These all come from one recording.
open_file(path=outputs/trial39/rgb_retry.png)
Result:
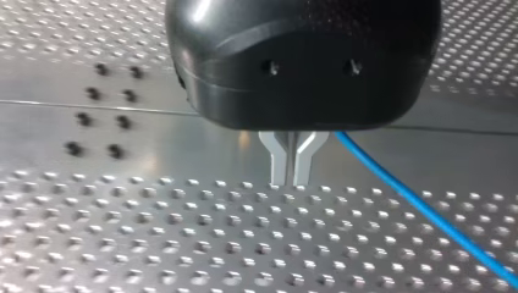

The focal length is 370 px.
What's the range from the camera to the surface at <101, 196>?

259 millimetres or so.

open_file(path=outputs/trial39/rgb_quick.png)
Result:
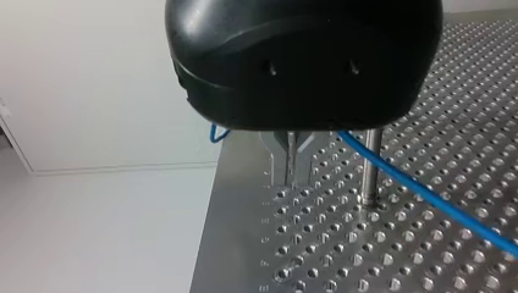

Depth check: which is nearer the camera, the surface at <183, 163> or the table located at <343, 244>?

I'd say the table located at <343, 244>.

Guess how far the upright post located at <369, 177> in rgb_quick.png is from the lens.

The depth is 285 millimetres.

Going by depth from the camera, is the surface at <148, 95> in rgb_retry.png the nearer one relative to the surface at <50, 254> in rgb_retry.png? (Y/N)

N

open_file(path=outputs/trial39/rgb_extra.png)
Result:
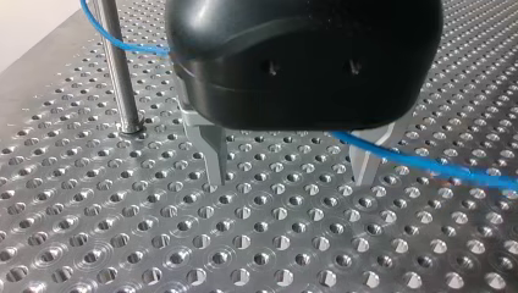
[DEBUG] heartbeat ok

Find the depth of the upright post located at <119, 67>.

Somewhere near 230 millimetres.

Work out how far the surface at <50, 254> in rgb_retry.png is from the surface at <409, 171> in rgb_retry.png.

Approximately 265 millimetres.

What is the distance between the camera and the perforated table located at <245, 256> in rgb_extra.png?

I'd estimate 180 millimetres.

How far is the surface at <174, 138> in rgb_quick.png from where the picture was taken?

I'd say 1406 millimetres.

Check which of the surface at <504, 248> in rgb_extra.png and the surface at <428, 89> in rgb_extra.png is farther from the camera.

the surface at <428, 89> in rgb_extra.png

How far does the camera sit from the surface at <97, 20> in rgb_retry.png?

Roughly 378 millimetres.

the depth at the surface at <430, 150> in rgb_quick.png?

Depth: 348 millimetres.

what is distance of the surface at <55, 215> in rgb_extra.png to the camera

I'd estimate 196 millimetres.

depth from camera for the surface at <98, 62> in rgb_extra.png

I'd say 343 millimetres.

